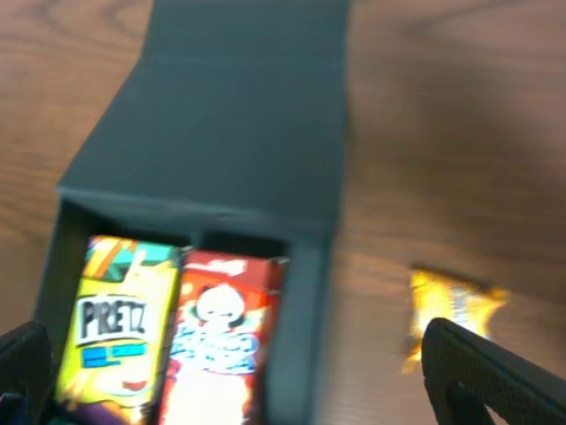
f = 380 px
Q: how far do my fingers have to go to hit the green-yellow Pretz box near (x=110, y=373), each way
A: 9.1cm left, 15.9cm down and 13.7cm forward.
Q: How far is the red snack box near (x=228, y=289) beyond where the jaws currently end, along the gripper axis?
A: Around 15.1cm forward.
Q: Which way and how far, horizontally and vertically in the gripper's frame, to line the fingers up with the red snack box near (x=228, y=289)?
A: It's 0.3cm left and 9.2cm down.
